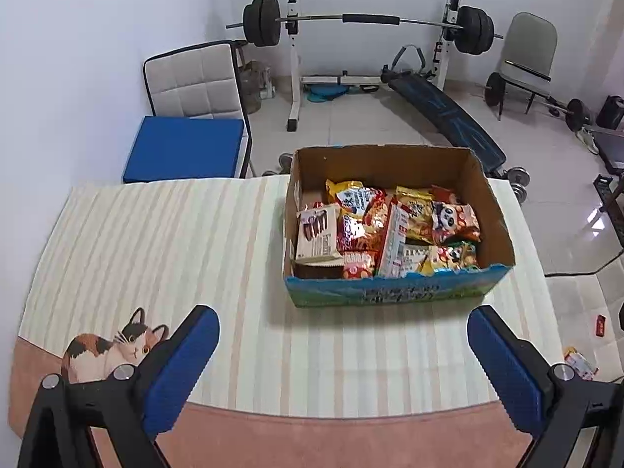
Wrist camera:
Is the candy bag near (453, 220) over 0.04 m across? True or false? True
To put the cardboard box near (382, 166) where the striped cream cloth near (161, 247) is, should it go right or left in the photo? Left
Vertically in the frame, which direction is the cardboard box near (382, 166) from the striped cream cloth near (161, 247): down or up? Up
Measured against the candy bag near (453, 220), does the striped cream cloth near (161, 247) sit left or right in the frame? Left
